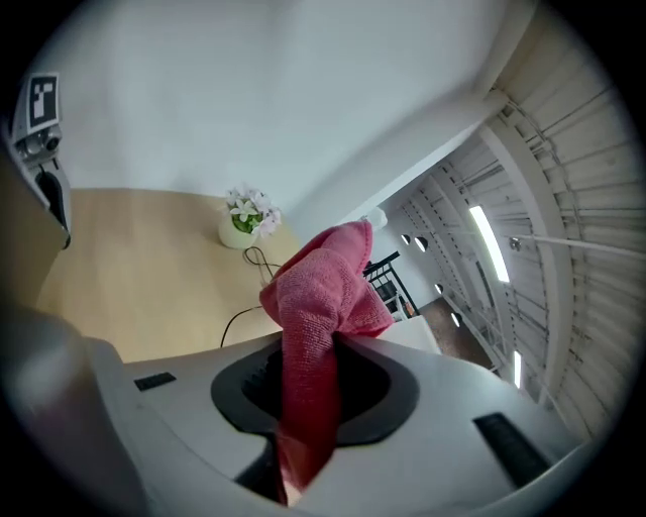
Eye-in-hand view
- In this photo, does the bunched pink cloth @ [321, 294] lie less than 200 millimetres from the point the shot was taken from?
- Yep
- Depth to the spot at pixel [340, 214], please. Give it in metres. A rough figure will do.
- 1.10 metres
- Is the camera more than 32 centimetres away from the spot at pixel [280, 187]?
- Yep
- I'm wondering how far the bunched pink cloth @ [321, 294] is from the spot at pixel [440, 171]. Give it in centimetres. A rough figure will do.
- 371 centimetres
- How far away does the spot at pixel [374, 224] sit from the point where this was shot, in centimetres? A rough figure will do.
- 170 centimetres
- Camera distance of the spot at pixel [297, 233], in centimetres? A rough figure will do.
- 124 centimetres
